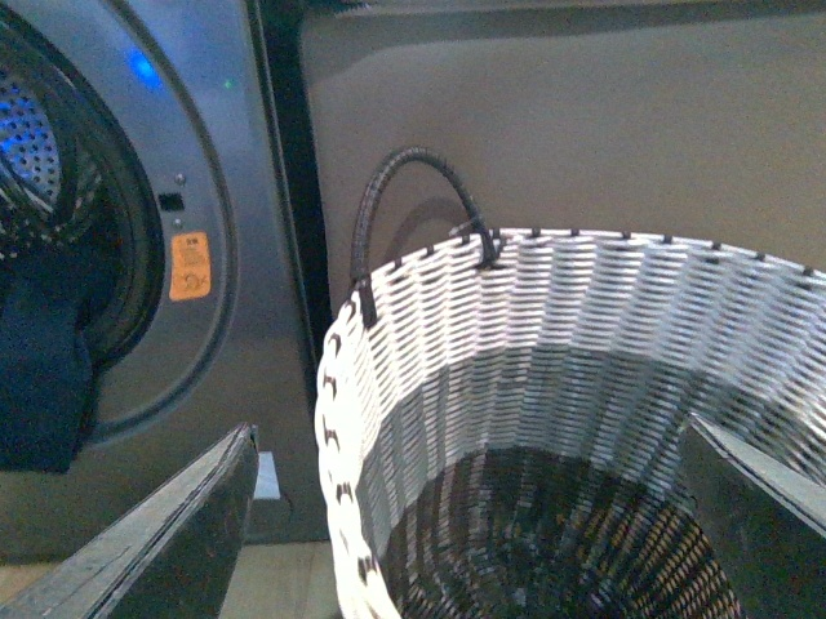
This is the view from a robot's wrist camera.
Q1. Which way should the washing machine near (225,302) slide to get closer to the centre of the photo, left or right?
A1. Right.

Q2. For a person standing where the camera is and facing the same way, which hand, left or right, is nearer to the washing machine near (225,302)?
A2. Left.

